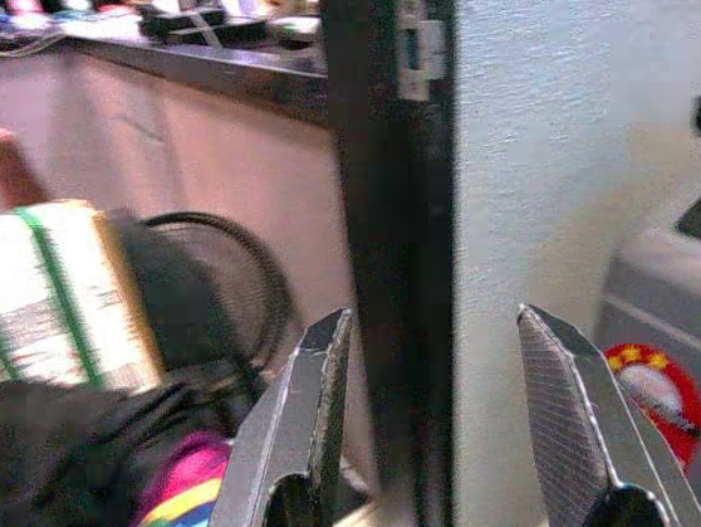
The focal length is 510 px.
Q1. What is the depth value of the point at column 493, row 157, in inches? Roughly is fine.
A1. 16 in

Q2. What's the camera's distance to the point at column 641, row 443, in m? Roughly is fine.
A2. 0.07 m

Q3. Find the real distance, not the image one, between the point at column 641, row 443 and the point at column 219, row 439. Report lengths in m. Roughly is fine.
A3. 0.31 m

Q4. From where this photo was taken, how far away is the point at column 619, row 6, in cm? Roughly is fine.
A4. 44 cm

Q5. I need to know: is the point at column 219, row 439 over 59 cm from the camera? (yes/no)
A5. No

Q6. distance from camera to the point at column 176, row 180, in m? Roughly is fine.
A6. 1.00 m

